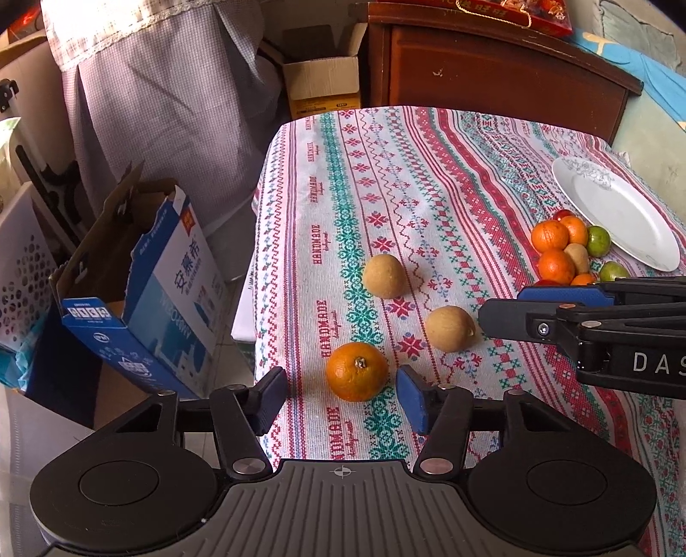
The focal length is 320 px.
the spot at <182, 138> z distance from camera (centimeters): 40.5
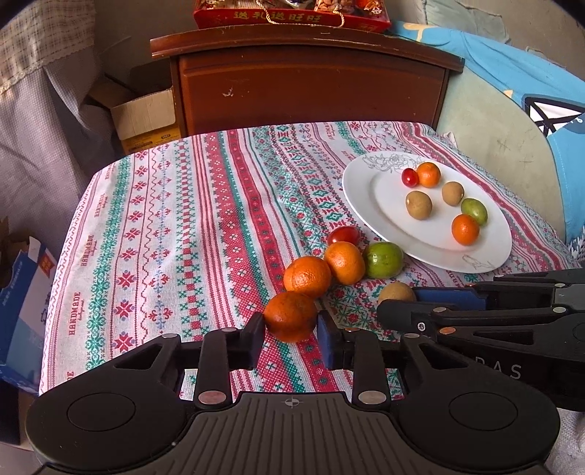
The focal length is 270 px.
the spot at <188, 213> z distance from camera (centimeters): 25.2
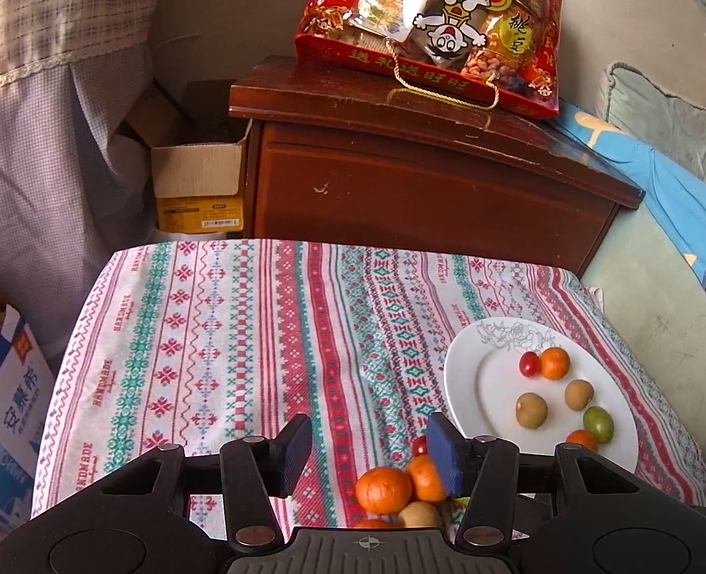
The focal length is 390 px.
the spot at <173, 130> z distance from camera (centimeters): 55.7
